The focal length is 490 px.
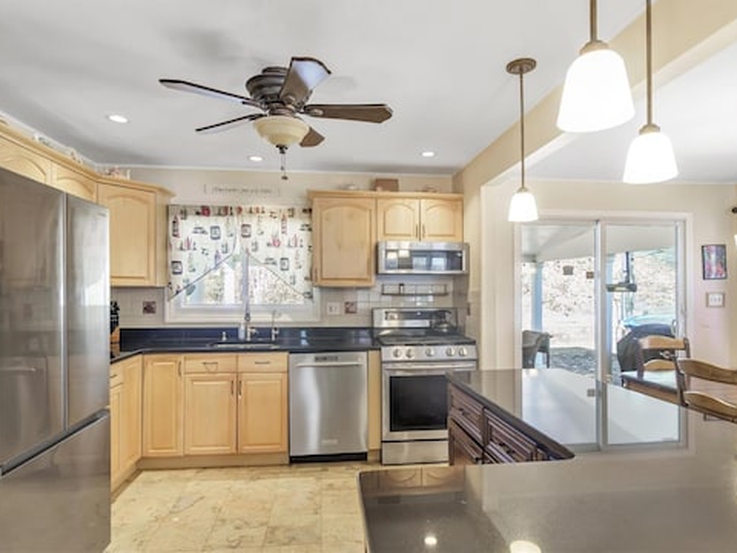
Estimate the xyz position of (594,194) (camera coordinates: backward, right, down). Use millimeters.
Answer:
(-4386, 2122, -768)

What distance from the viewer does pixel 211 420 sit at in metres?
3.71

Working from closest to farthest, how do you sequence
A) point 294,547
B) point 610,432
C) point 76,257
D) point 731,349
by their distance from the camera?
point 610,432 → point 76,257 → point 294,547 → point 731,349

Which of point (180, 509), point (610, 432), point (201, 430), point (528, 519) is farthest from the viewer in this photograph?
point (201, 430)

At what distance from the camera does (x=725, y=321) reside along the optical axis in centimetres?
440

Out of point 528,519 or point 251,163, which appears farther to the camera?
point 251,163

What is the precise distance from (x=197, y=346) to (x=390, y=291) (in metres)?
1.63

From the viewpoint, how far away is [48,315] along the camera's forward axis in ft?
6.37

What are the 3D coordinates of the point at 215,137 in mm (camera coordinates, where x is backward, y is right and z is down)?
(-3480, -1036, -956)

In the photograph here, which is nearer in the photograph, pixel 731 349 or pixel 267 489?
pixel 267 489

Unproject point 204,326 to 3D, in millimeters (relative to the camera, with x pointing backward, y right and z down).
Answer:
(-4297, -1368, 423)

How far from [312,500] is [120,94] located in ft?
8.52

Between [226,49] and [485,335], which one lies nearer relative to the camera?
[226,49]

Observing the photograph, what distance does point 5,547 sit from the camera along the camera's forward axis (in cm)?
172

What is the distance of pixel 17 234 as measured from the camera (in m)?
1.79

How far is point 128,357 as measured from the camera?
3473 millimetres

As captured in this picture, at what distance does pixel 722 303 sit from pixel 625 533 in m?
4.63

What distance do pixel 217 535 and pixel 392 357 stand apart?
5.28 feet

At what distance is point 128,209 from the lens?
152 inches

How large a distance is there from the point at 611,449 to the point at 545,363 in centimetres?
320

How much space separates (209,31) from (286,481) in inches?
110

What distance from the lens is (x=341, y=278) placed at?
4.13 m

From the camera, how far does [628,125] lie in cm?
298
